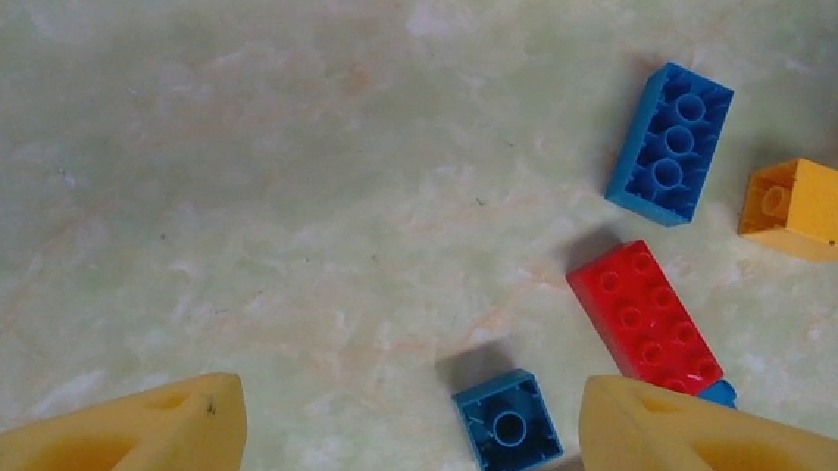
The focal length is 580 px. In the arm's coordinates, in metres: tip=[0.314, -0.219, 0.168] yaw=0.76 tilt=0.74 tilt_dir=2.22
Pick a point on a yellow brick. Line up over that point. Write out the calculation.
Yellow brick: at (809, 209)
Where the gripper would land: (377, 338)
Offset right in the image: about 0.175 m
Offset up in the image: about 0.053 m
Image right, in the arm's axes = (cos(yaw), sin(yaw)) = (cos(0.76), sin(0.76)) = (0.725, 0.689)
Image up, in the arm's axes = (-sin(yaw), cos(yaw)) = (-0.689, 0.725)
Move = offset right * image right + offset up * image up = 0.175 * (0.725, 0.689) + 0.053 * (-0.689, 0.725) = (0.090, 0.159) m
Goal = tip + move = (0.314, -0.219) + (0.090, 0.159) = (0.404, -0.060) m
Distance to move = sqrt(0.090^2 + 0.159^2) = 0.183 m
Lined up to begin with (within 0.02 m)? 0.183 >= 0.02, so no
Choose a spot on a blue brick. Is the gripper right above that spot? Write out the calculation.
Blue brick: at (665, 158)
Where the gripper would land: (377, 338)
Offset right in the image: about 0.120 m
Offset up in the image: about 0.075 m
Image right, in the arm's axes = (cos(yaw), sin(yaw)) = (cos(0.76), sin(0.76)) = (0.725, 0.689)
Image up, in the arm's axes = (-sin(yaw), cos(yaw)) = (-0.689, 0.725)
Move = offset right * image right + offset up * image up = 0.120 * (0.725, 0.689) + 0.075 * (-0.689, 0.725) = (0.035, 0.137) m
Goal = tip + move = (0.314, -0.219) + (0.035, 0.137) = (0.349, -0.082) m
Distance to move = sqrt(0.035^2 + 0.137^2) = 0.141 m
Lined up (within 0.02 m)? 0.141 >= 0.02, so no
